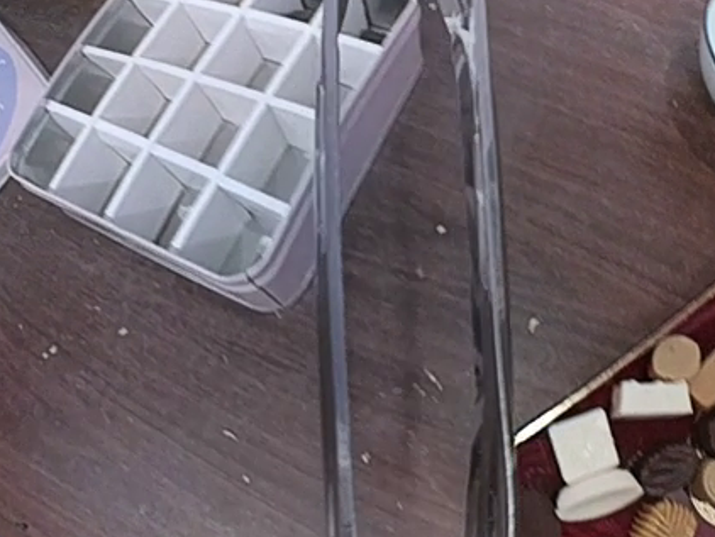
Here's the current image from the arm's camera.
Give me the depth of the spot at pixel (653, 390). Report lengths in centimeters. Its depth is about 23.2cm.
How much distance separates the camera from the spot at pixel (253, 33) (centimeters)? 30.2cm.
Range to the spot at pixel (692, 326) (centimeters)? The depth is 25.1cm.
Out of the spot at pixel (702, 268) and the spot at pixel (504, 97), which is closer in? The spot at pixel (702, 268) sits closer.
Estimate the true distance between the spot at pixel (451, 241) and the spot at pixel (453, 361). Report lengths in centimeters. Roughly 6.1cm in a straight line.
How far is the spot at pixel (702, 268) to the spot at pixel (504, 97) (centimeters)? About 14.4cm, straight-line.
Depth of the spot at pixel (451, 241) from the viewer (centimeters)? Maybe 28.8cm.
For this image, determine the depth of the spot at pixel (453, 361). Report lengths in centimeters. That's 27.1cm.
